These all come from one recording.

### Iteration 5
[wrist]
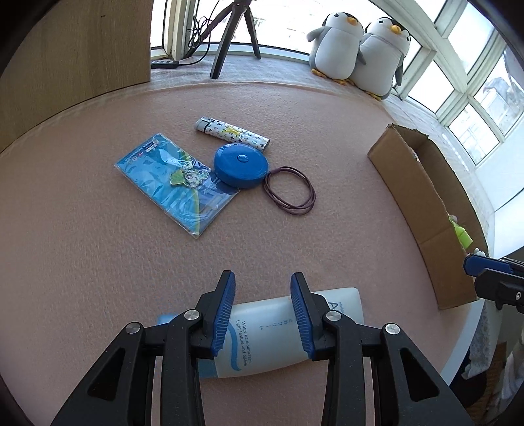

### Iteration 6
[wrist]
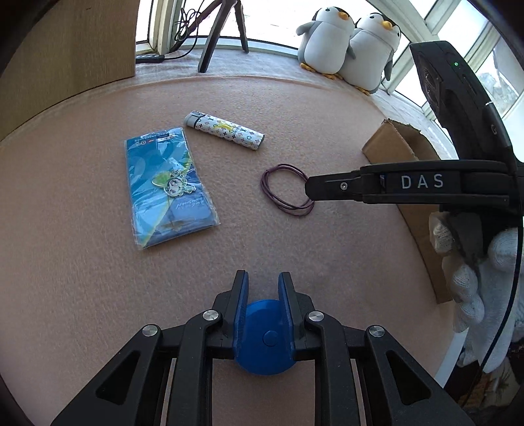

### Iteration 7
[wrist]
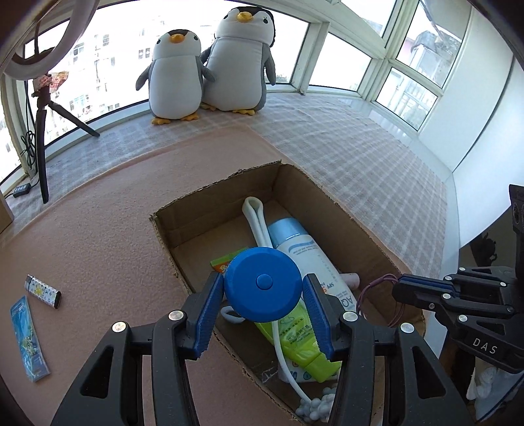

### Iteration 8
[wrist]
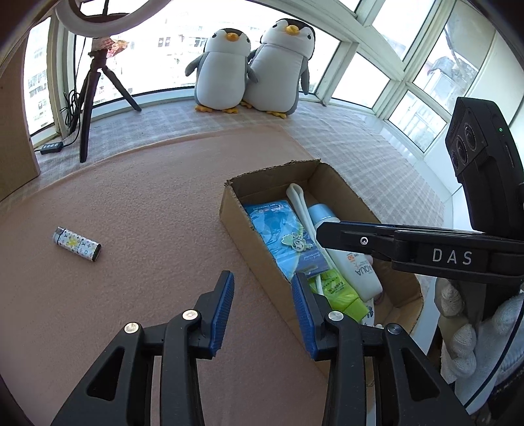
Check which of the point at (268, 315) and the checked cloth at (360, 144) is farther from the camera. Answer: The checked cloth at (360, 144)
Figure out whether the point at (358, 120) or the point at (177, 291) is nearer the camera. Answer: The point at (177, 291)
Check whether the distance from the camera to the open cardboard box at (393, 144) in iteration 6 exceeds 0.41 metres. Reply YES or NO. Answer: NO
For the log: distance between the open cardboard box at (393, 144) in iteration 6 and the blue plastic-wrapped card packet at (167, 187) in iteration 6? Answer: Approximately 0.255 metres
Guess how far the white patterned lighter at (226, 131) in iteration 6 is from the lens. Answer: Approximately 0.175 metres
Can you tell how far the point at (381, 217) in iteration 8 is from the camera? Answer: Approximately 0.377 metres
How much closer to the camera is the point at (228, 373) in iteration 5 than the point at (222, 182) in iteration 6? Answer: 0.070 metres
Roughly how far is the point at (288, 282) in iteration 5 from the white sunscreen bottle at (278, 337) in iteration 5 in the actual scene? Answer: Approximately 0.052 metres
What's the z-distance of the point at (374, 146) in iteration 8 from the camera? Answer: Approximately 0.640 metres
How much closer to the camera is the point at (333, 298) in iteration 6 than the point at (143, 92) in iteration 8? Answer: 0.212 metres
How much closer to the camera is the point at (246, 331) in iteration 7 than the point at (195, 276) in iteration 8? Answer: 0.028 metres
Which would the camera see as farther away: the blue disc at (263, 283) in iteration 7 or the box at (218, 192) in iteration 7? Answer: The box
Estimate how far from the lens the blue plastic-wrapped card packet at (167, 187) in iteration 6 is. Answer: Approximately 0.136 metres
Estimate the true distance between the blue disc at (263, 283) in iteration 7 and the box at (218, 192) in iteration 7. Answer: Approximately 0.117 metres
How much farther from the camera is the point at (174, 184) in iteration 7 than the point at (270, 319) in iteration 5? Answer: 0.156 metres
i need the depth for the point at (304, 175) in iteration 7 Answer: Approximately 0.226 metres
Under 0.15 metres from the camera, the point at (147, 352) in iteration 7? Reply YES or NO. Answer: YES
